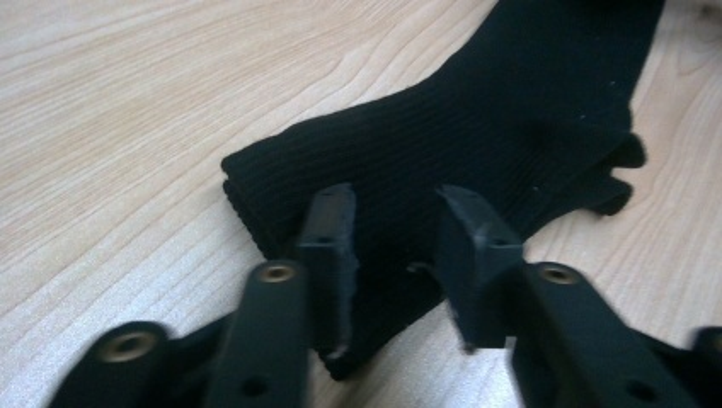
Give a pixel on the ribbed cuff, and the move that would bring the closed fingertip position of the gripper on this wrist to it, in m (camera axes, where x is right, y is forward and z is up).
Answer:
[475,128], offset (0.037, 0.037, 0.039)

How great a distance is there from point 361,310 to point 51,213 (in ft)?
0.348

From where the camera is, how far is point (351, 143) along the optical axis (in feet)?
0.402

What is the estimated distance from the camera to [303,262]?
7.3 centimetres

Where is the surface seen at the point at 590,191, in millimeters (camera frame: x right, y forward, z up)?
(84, 135, 5)

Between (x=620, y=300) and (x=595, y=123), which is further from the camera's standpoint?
(x=595, y=123)

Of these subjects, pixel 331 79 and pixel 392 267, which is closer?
pixel 392 267

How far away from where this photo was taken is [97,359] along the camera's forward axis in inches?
2.09

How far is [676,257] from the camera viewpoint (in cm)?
14.2

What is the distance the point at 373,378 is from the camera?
4.13 inches

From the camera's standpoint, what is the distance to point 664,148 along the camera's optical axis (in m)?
0.173

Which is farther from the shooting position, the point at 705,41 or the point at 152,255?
the point at 705,41

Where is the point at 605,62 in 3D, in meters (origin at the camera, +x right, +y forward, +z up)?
(0.133, 0.200, 0.078)

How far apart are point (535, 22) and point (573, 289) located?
0.622ft

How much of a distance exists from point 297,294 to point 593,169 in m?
0.129

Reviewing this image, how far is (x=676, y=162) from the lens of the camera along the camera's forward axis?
0.169 m

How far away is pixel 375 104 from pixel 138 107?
0.093 m

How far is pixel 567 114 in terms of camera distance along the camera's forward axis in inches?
6.55
